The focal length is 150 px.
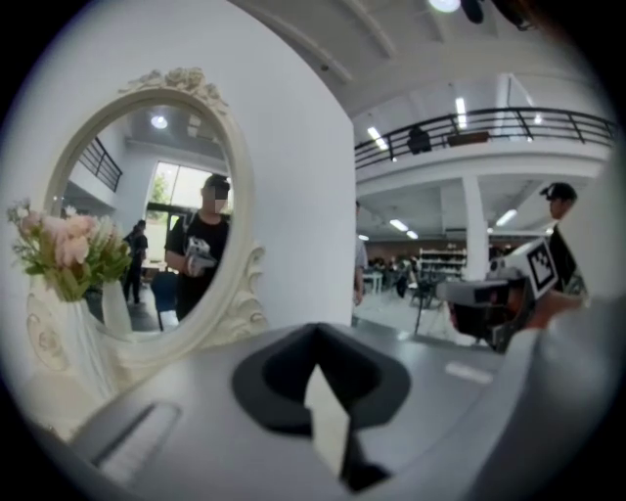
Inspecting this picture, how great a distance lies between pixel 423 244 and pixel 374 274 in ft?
7.15

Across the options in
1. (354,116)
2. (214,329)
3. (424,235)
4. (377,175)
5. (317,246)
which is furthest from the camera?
(424,235)

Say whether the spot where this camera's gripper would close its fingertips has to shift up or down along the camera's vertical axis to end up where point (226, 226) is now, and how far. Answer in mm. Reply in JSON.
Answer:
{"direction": "up", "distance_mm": 108}

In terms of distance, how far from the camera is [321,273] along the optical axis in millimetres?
563

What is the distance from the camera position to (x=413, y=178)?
2.00 m

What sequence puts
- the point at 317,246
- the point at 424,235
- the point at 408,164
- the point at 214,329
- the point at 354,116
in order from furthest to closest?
1. the point at 424,235
2. the point at 354,116
3. the point at 408,164
4. the point at 317,246
5. the point at 214,329

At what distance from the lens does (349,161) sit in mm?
734

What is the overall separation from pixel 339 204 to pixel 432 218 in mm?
4466

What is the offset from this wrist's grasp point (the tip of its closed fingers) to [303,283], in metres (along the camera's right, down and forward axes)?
(-0.043, 0.061, 0.388)

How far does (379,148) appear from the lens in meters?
2.63

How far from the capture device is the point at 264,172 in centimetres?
38.2

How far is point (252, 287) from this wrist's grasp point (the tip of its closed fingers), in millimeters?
286

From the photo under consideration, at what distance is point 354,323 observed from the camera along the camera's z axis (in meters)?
2.48

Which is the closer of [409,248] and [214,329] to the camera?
[214,329]

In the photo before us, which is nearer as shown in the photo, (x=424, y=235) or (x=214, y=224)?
(x=214, y=224)

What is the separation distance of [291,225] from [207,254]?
0.26 m

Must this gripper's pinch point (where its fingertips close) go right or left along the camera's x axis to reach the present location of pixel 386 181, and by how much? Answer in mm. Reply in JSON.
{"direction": "right", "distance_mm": 1291}

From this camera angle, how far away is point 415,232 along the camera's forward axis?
4.65 m

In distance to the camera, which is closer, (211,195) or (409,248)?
(211,195)

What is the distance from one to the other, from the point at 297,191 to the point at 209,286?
38.1cm

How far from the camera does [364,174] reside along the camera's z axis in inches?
101.27

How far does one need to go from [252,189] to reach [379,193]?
275.6 centimetres

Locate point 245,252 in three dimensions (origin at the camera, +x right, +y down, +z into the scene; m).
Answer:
(-0.160, 0.007, 0.323)

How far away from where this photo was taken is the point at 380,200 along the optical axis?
3.00 m

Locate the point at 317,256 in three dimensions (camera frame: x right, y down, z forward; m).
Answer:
(0.013, 0.025, 0.547)

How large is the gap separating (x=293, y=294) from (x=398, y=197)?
317.4cm

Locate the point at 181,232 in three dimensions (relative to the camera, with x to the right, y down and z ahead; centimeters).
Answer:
(-29.9, -4.0, 26.6)
